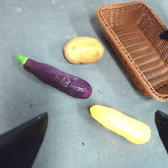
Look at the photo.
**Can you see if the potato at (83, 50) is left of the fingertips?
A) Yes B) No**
A) Yes

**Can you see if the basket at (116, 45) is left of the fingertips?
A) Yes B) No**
B) No

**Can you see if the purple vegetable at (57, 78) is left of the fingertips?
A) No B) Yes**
B) Yes

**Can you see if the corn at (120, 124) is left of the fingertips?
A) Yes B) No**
B) No

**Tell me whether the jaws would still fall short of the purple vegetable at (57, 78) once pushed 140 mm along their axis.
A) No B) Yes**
B) Yes

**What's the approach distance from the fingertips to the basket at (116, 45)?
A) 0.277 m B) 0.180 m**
A) 0.277 m

